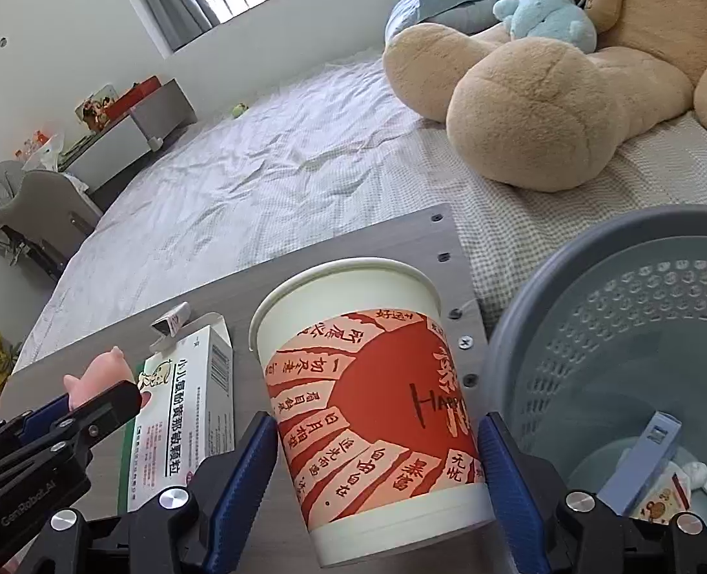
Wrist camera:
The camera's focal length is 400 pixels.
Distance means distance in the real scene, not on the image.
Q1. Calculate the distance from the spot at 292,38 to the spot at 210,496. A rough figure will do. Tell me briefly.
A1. ~179 cm

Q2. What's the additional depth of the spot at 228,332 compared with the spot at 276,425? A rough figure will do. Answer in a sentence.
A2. That's about 19 cm.

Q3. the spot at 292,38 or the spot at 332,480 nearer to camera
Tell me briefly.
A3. Looks like the spot at 332,480.

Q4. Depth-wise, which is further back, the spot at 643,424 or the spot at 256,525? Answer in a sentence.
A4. The more distant is the spot at 643,424.

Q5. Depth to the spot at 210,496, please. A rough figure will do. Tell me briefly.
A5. Approximately 7 cm.

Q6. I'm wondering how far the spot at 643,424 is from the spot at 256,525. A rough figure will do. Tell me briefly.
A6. About 35 cm, straight-line.

